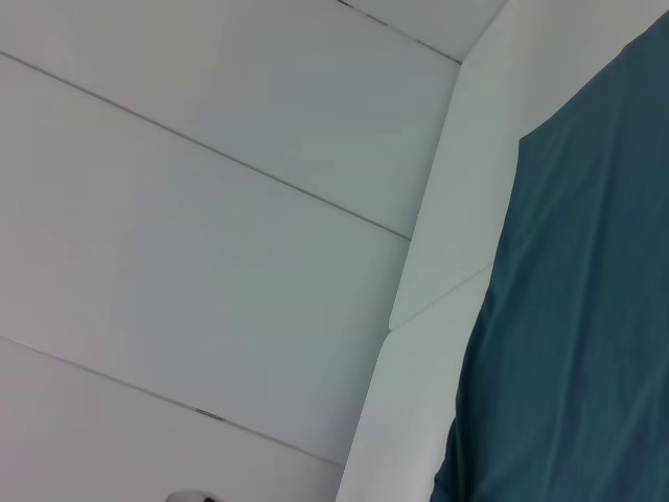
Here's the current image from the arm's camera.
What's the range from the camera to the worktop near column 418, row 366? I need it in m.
approximately 0.797 m
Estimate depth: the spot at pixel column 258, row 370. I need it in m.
approximately 0.990 m
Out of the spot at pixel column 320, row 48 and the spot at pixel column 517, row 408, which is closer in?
the spot at pixel column 517, row 408
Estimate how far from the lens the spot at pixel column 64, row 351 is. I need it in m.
approximately 0.933 m
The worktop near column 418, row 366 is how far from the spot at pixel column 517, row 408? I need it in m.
approximately 0.277 m
